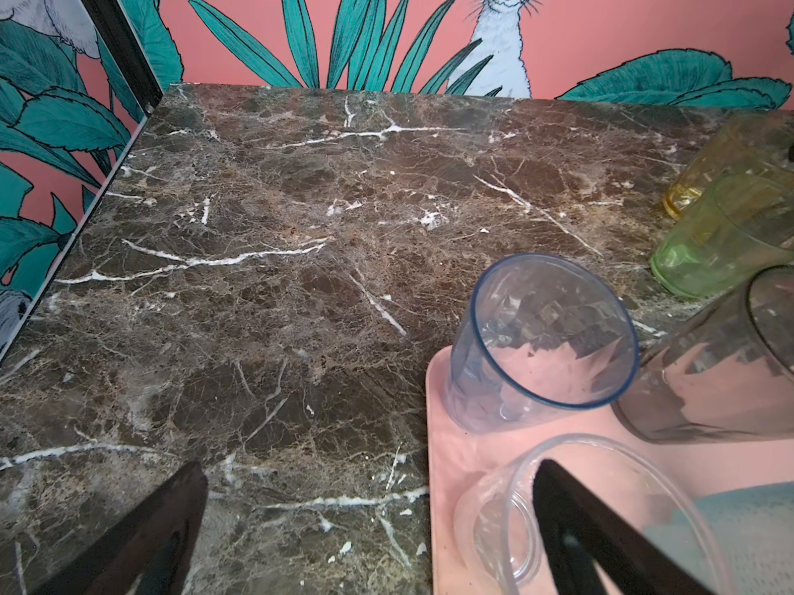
Does the frosted tumbler at (748, 375) lie left or right of the jaws?
right
